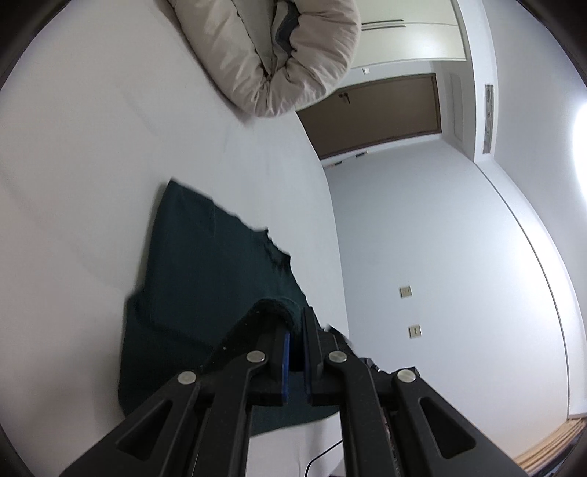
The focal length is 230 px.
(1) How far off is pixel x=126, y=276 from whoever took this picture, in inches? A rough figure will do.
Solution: The depth is 6 inches.
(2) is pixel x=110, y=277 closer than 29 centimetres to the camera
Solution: Yes.
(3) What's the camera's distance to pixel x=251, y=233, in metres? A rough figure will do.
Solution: 0.40 metres, roughly.
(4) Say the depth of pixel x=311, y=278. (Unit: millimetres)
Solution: Estimated at 676 millimetres.
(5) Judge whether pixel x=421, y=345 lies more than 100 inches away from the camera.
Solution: No.
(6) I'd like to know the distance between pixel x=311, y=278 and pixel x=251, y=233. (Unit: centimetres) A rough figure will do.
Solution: I'd say 33 centimetres.
